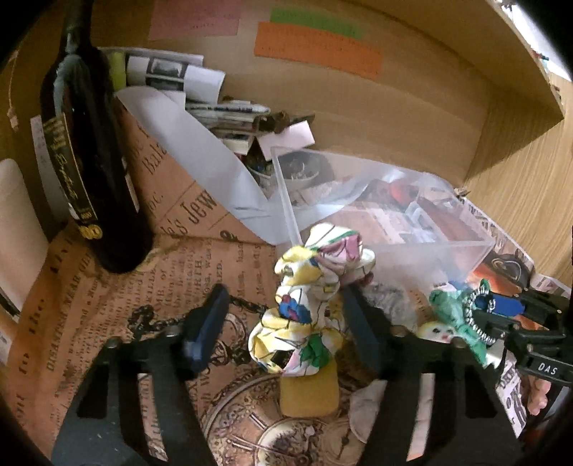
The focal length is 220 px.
(1) Could you estimate how far the point at (311, 63) is from the camera? Answer in cm. Digits only.
Solution: 26.3
(2) What distance separates the point at (186, 328) from the point at (230, 194)? Answer in cm. Digits only.
Solution: 18.5
(3) Tell me by how much the point at (349, 154) is farther from the camera than the point at (250, 330). Answer in cm. Digits only.
Solution: 21.6
(4) I'd like the distance from the camera to the point at (186, 328). Answer in cm. Digits only.
Solution: 7.4
